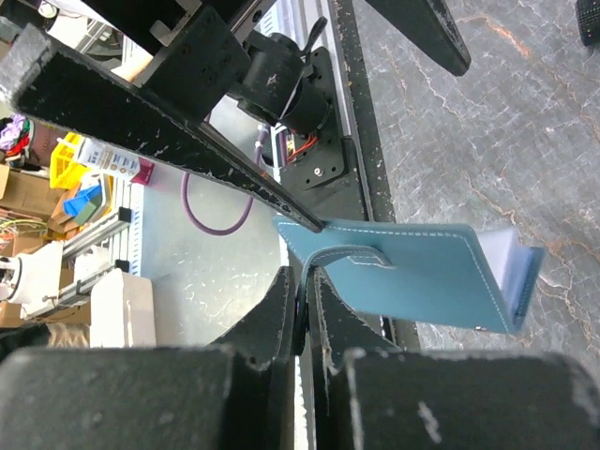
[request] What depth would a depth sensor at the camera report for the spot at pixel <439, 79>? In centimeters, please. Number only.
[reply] 43.8
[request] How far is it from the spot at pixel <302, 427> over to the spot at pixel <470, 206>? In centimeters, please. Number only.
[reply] 32.3
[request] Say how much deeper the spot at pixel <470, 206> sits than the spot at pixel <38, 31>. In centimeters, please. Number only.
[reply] 28.3
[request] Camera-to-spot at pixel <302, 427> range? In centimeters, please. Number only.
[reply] 11.8
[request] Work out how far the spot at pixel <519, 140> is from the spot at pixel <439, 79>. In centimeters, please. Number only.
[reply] 11.7
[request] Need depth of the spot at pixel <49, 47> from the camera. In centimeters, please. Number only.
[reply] 10.2
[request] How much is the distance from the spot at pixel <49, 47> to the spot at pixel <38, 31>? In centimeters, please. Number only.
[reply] 0.6
